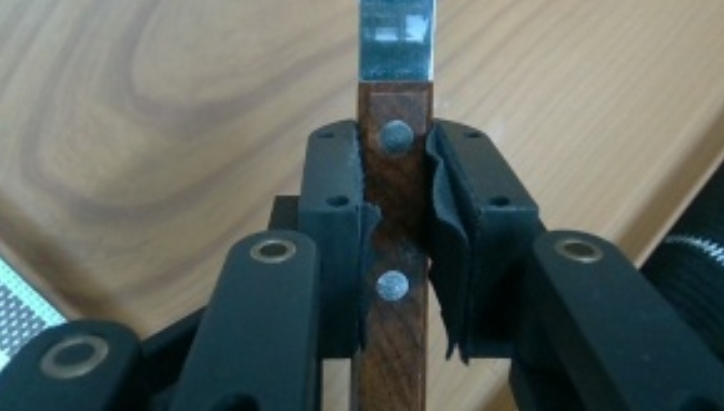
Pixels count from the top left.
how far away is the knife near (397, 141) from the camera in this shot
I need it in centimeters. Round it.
around 10 cm
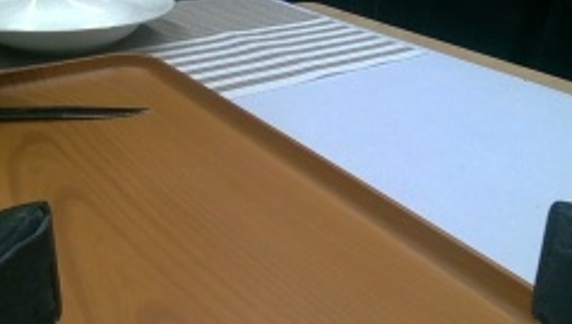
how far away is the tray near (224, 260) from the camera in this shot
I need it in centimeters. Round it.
around 22 cm
